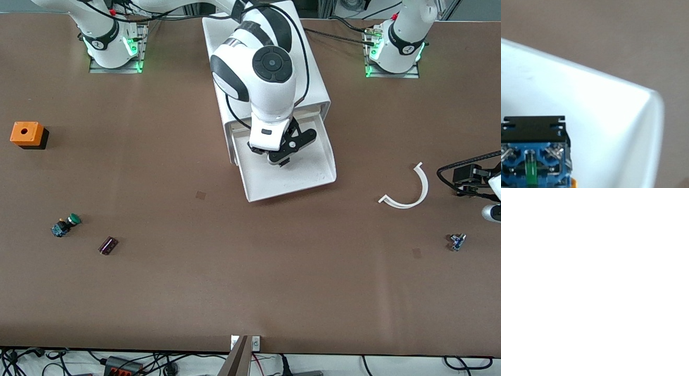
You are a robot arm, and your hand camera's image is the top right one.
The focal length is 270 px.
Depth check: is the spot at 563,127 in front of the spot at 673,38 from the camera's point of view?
Yep
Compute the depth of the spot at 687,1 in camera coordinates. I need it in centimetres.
~40 centimeters
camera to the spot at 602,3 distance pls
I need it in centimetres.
~39 centimeters
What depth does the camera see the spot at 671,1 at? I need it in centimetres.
~40 centimeters
